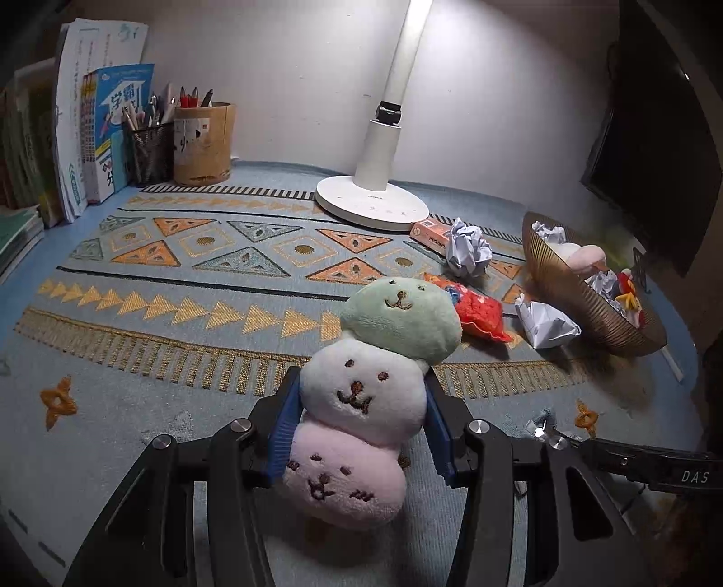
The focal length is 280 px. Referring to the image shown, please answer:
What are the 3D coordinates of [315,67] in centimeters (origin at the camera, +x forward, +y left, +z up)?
(30.7, 6.5, 35.6)

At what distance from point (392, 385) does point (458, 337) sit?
39mm

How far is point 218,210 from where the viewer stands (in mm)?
287

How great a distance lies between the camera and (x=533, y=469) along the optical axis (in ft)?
0.201

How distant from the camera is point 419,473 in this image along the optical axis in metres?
0.127

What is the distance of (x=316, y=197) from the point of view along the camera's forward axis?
1.108 ft

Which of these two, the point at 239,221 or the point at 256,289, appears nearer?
the point at 256,289

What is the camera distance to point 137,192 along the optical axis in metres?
0.294

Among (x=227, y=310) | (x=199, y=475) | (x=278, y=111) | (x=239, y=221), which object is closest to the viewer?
(x=199, y=475)

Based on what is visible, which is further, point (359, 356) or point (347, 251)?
point (347, 251)

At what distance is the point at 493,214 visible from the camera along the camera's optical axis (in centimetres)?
46.6

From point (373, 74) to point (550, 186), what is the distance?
1.371ft

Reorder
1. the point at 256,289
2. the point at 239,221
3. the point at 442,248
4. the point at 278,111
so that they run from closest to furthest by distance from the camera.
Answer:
the point at 256,289 → the point at 239,221 → the point at 442,248 → the point at 278,111

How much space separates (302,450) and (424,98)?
0.476 meters

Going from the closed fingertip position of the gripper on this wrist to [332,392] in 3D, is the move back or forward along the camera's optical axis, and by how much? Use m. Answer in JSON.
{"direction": "back", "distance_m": 0.034}

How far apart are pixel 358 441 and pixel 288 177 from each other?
409mm

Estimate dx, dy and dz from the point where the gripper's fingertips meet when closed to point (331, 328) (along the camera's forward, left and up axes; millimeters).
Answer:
(63, 18, 16)

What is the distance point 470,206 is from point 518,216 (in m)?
0.116

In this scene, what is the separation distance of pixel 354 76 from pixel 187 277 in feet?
1.224

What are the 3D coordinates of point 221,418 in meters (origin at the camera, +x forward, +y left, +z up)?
(0.126, 0.073, -0.063)

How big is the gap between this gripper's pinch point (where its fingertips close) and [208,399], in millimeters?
86

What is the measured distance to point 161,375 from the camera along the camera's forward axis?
13.2cm

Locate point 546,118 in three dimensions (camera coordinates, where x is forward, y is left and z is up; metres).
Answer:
(0.350, -0.359, 0.351)

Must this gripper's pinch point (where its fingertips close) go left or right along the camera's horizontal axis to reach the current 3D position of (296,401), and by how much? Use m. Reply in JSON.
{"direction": "left", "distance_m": 0.023}

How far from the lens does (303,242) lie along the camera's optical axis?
268 mm

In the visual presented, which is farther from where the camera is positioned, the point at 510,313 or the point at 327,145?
the point at 327,145

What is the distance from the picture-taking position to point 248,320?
181mm
